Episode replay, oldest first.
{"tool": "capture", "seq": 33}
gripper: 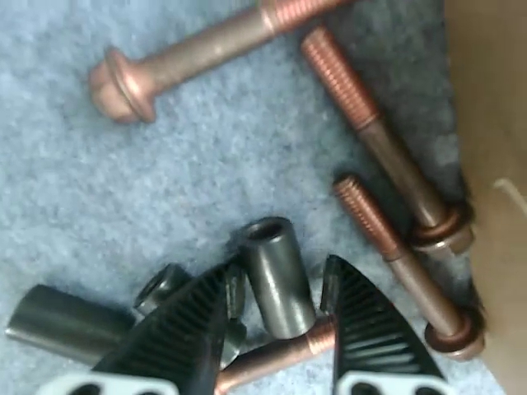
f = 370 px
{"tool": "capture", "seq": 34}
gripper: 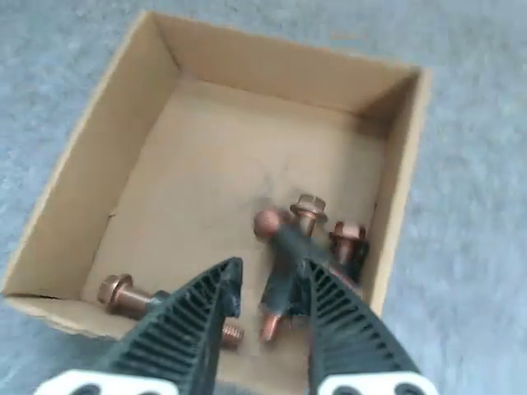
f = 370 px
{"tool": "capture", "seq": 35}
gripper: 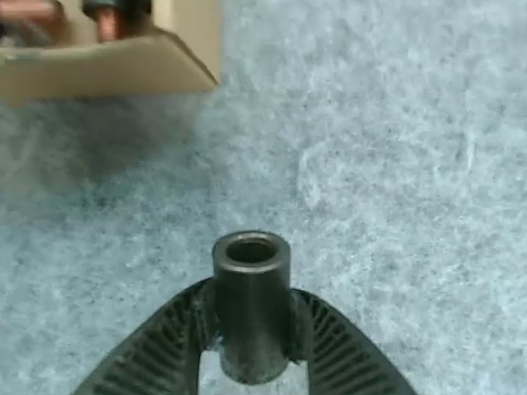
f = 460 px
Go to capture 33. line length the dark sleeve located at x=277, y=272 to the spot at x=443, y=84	2.8 in
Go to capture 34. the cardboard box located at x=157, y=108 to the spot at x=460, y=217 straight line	7.4 in
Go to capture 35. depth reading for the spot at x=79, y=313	6.8 in
